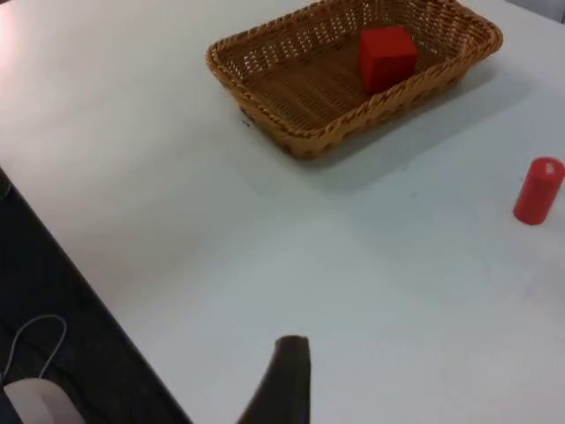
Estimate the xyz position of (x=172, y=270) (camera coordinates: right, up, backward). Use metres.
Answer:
(-0.097, -0.039, -0.481)

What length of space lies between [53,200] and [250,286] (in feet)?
0.76

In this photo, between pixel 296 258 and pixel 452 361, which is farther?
pixel 296 258

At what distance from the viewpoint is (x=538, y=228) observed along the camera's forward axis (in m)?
0.49

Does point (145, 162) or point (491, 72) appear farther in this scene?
point (491, 72)

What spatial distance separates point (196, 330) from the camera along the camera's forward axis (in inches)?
17.32

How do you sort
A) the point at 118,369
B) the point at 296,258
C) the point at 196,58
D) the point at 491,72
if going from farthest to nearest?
the point at 118,369 > the point at 196,58 > the point at 491,72 > the point at 296,258

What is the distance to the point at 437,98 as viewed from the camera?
0.62 metres

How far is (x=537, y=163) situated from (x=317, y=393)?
27.0 centimetres

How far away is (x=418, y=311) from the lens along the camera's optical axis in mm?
443

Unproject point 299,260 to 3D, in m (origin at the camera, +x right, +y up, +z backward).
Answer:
(0.016, -0.030, -0.482)

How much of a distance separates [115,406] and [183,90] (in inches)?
31.54

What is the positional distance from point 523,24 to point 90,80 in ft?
1.86

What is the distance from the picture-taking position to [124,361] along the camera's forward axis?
1249 millimetres

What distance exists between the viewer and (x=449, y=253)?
0.48 metres

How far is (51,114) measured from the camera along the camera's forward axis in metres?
0.64

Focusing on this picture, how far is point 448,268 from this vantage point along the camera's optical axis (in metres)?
0.47

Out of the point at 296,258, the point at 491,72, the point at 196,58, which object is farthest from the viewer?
the point at 196,58

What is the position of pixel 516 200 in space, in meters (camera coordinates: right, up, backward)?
(0.224, 0.026, -0.518)

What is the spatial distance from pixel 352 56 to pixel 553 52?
25.1cm

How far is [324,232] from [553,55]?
404 mm

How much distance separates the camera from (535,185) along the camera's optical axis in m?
0.47

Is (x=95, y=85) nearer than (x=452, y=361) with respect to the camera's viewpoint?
No
